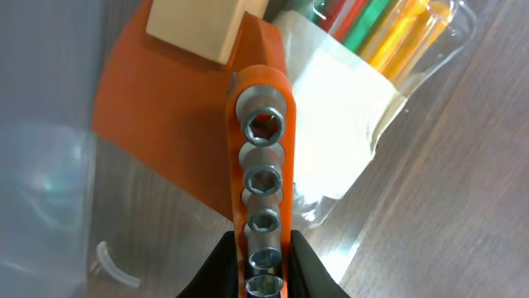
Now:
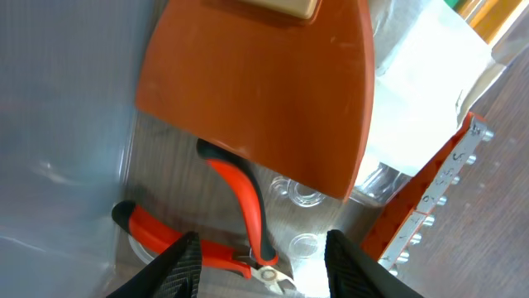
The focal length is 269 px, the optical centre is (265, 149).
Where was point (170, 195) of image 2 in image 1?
[134, 213]
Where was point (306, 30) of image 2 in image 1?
[225, 73]
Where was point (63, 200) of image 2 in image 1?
[35, 218]
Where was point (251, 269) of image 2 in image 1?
hidden
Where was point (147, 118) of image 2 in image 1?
[108, 143]
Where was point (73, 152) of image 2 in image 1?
[42, 174]
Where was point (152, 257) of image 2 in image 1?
[121, 270]
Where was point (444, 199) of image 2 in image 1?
hidden
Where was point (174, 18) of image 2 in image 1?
[118, 58]
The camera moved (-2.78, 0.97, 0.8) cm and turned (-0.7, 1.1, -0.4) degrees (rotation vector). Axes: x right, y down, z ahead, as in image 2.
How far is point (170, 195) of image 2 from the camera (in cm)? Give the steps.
In image 1: (134, 213)
Lens distortion: small
Corrected for the turn = (134, 213) rotated by (0.7, -1.1, 0.4) degrees = (127, 209)
Parallax in x = 127 - 170 = -43 px
Pixels from centre = 127 - 265 = -138 px
Depth = (focal length * move right - pixels from centre * move ahead) / parallax = (269 * (-2.78) - (-138) * 0.8) / (-43) = (-747.82 - (-110.4)) / (-43) = -637.42 / (-43) = 14.8 cm
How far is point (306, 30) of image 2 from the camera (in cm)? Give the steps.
In image 1: (225, 73)
Lens distortion: small
Corrected for the turn = (225, 73) rotated by (0.7, -1.1, 0.4) degrees = (220, 69)
Parallax in x = 220 - 306 = -86 px
Pixels from centre = 220 - 265 = -45 px
Depth = (focal length * move right - pixels from centre * move ahead) / parallax = (269 * (-2.78) - (-45) * 0.8) / (-86) = (-747.82 - (-36)) / (-86) = -711.82 / (-86) = 8.3 cm
